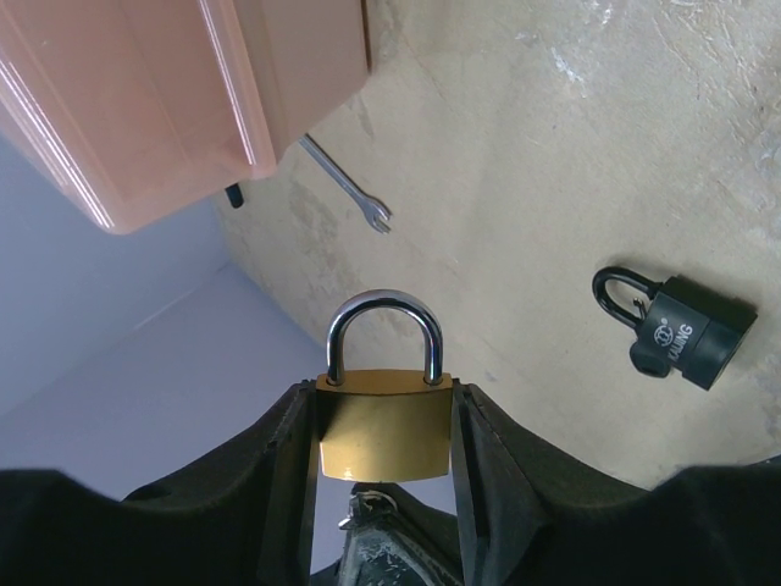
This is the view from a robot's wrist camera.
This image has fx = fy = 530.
the brass padlock located at (x=383, y=408) how wide
No need to be exact. 4 centimetres.
